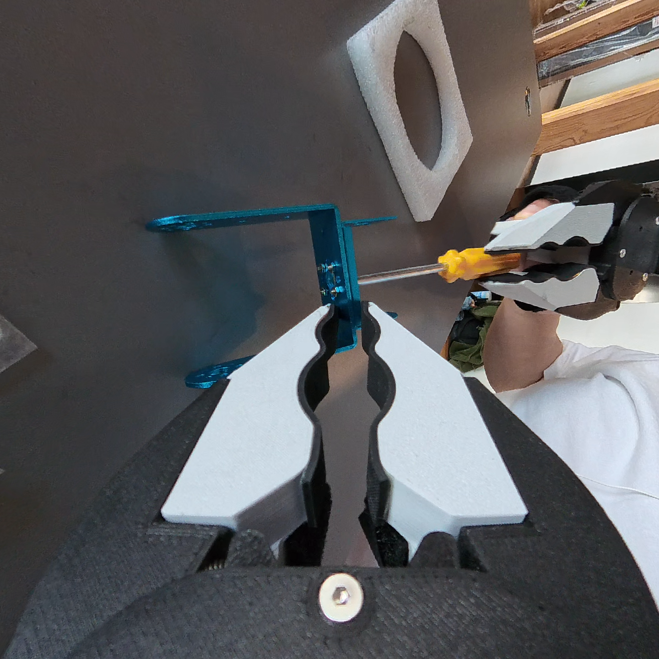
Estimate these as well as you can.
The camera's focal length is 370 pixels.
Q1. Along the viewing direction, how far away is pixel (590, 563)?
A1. ~5.4 centimeters

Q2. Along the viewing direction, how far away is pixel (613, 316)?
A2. ~259.6 centimeters

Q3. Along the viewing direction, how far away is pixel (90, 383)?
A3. ~11.9 centimeters

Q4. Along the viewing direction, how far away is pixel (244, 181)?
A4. ~16.1 centimeters

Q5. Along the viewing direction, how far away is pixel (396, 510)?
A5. ~6.9 centimeters

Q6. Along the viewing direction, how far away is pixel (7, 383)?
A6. ~10.4 centimeters

